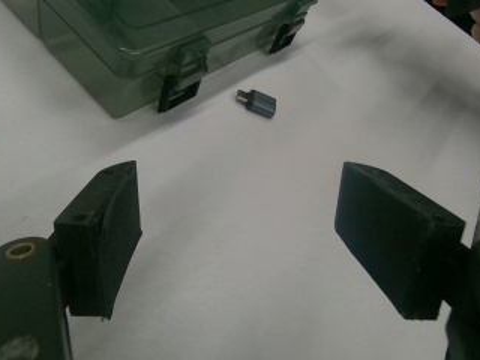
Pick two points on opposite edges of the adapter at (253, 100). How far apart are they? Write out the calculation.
Physical size ≈ 2.8 cm
Opposite edges: (235, 93), (275, 110)
Size in the image = sqrt((275 - 235)^2 + (110 - 93)^2) = 43 px
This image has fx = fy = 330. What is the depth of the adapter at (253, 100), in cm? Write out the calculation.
Depth = focal length * physical size / size in the image = 330 * 2.8 / 43 = 21.5 cm
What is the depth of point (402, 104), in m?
0.294
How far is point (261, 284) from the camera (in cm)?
15.6
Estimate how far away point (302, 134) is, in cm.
22.2
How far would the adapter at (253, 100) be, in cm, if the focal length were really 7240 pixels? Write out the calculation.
Depth = focal length * physical size / size in the image = 7240 * 2.8 / 43 = 471.4 cm
